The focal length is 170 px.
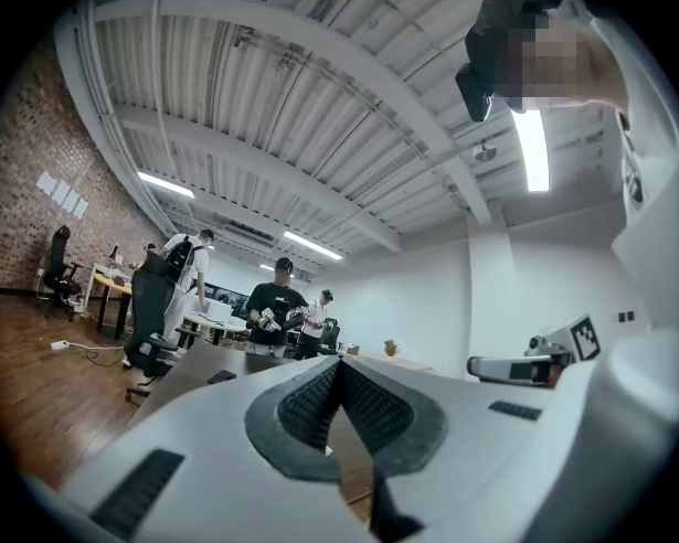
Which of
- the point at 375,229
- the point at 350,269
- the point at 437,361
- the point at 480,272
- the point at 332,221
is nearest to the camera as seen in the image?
the point at 480,272

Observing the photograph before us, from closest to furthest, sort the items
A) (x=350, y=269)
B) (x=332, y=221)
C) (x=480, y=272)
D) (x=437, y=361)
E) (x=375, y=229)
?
(x=480, y=272) < (x=437, y=361) < (x=375, y=229) < (x=332, y=221) < (x=350, y=269)

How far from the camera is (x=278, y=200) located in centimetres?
280.1

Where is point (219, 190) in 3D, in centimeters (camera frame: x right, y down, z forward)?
(-237.7, -161.7, 268.1)

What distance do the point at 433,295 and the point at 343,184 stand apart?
211.9 centimetres

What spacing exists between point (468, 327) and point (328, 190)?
8.872 feet

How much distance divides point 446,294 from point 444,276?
0.902 feet

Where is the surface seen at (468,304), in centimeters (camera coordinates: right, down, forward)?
(172.9, 43.4, 189.2)

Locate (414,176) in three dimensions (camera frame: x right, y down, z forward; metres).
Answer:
(0.906, -1.153, 1.756)

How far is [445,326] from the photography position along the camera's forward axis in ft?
6.761

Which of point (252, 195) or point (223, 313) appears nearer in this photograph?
point (223, 313)

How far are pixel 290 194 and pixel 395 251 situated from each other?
215.2 cm

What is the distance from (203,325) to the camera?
1.546 m

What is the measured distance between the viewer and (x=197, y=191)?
102.43 inches

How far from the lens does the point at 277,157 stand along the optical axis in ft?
6.296

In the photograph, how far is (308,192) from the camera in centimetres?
212.2

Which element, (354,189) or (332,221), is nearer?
(354,189)

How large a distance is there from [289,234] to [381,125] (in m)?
2.056

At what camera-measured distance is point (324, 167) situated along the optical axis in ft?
6.584

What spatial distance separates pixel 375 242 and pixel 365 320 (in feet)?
5.528

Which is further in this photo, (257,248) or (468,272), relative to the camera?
(257,248)

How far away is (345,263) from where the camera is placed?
444.0 centimetres

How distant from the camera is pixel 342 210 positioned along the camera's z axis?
7.883 ft
